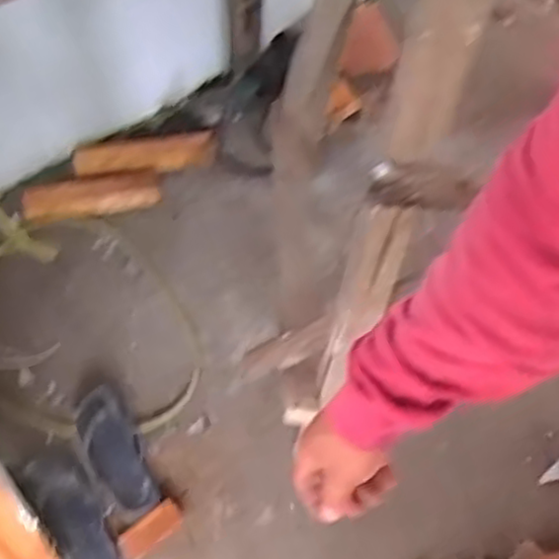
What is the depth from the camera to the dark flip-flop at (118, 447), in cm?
125.5
